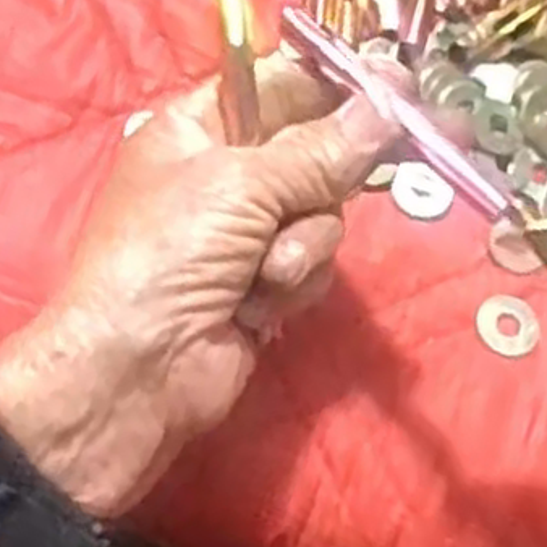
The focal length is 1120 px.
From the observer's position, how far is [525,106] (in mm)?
427

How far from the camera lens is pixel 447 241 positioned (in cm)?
41.1

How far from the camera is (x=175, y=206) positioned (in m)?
0.295

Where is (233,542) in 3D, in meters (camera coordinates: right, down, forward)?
(-0.014, 0.089, 0.381)

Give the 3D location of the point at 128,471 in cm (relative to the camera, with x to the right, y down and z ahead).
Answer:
(-3.8, 5.1, 29.6)

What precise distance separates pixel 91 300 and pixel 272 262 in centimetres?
5.3

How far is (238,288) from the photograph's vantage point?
302 mm

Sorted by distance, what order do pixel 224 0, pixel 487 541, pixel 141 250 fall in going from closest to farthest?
pixel 141 250, pixel 487 541, pixel 224 0

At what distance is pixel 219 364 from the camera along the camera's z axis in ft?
0.999

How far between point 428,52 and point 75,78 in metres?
0.133

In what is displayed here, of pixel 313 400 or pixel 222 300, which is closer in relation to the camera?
pixel 222 300

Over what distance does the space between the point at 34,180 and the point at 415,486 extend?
0.547 feet

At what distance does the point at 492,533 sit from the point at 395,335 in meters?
0.070

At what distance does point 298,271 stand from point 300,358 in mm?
86

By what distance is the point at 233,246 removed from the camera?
0.970ft

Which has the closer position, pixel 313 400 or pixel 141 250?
pixel 141 250

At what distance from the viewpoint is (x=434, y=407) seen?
1.282 feet

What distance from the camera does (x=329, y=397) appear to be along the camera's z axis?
1.281ft

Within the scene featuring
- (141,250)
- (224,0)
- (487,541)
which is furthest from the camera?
(224,0)

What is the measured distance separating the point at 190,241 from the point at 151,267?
0.041 feet

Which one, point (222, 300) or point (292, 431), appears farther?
point (292, 431)

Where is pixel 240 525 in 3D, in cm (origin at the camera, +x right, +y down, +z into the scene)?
(-1.2, 8.3, 38.0)

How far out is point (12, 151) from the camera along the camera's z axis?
396mm
